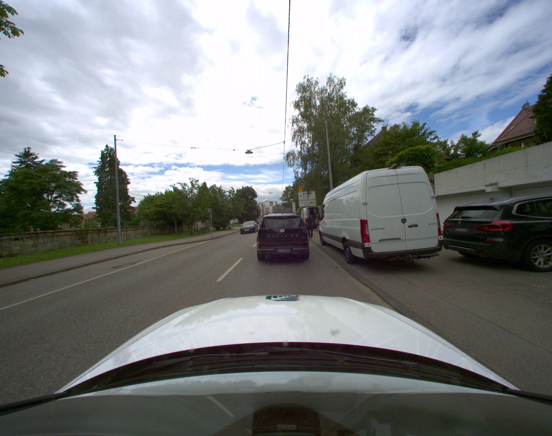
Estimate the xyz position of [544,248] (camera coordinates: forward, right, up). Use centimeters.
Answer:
(450, 577, -68)

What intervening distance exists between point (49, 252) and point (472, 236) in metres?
20.7

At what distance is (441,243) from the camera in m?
5.03

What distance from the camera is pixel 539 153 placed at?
7320 mm

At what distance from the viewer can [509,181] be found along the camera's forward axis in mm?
8352

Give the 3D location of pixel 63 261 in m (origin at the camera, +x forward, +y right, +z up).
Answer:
(9.75, -10.20, -2.11)

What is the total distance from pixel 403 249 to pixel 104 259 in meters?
12.7

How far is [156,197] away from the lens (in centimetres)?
3029

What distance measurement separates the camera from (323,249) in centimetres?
933

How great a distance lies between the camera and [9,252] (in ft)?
37.6

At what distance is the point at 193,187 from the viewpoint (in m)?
23.5

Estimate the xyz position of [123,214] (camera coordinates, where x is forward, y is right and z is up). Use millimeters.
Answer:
(45972, -34750, 474)

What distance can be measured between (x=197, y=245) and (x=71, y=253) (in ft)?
22.7

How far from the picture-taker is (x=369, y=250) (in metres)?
5.04

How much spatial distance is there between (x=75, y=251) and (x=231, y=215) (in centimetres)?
2435

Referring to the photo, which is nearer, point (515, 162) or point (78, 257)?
point (515, 162)

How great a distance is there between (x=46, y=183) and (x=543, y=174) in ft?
186

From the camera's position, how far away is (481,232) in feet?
16.0

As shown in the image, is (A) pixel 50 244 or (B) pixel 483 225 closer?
(B) pixel 483 225

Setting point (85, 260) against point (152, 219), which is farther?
point (152, 219)

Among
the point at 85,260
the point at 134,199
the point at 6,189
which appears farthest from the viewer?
the point at 134,199

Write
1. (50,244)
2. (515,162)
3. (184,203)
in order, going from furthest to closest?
(184,203) > (50,244) > (515,162)

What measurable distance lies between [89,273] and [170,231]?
80.9ft
